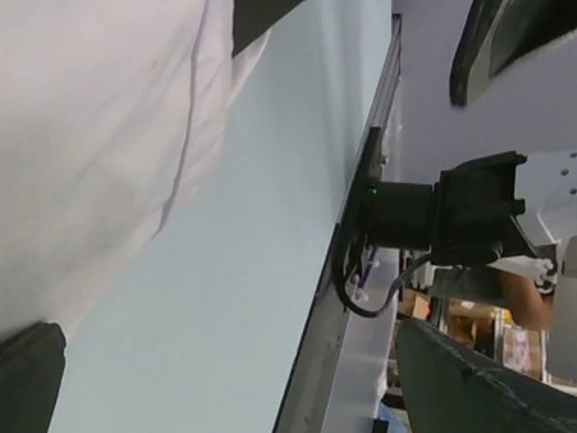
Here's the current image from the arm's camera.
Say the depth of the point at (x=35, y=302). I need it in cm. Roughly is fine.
Approx. 13 cm
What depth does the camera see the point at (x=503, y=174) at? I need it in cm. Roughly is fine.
Approx. 51 cm
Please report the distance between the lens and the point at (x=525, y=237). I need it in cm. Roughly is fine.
Approx. 50 cm
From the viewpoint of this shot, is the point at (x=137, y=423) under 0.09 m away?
No
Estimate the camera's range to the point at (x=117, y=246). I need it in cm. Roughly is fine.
Approx. 16 cm
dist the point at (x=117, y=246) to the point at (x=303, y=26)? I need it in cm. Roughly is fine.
Approx. 24 cm
